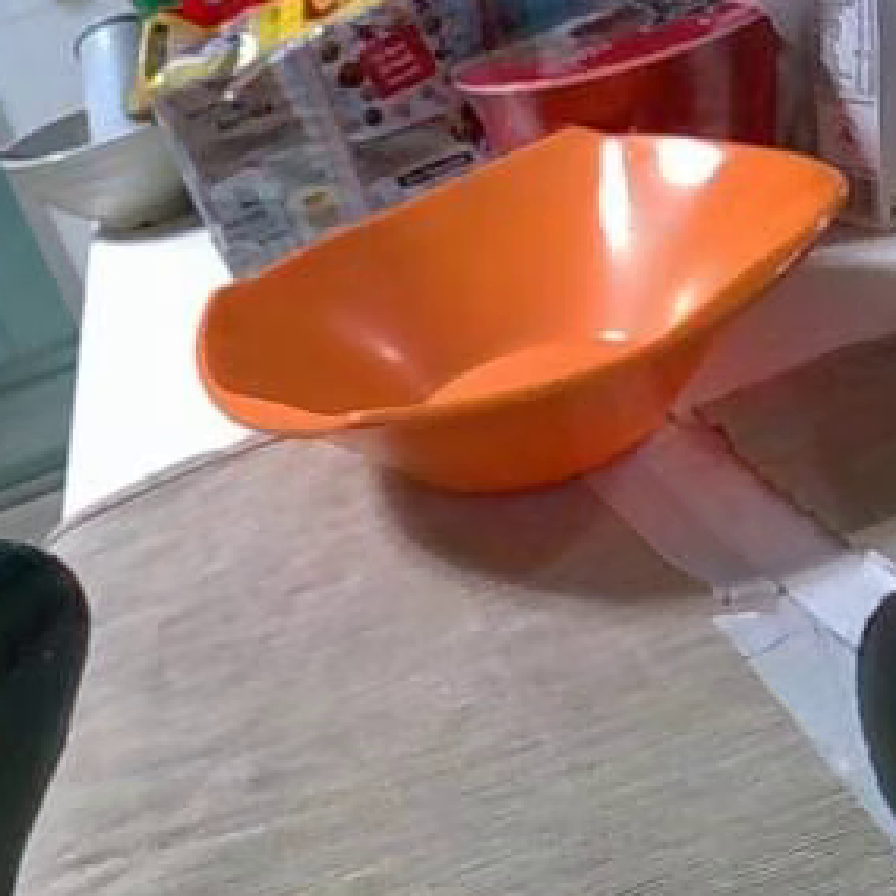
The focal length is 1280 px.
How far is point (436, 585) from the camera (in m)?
0.357
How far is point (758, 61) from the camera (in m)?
0.461
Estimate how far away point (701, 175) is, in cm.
42.3
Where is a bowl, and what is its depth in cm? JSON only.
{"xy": [518, 310], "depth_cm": 45.8}
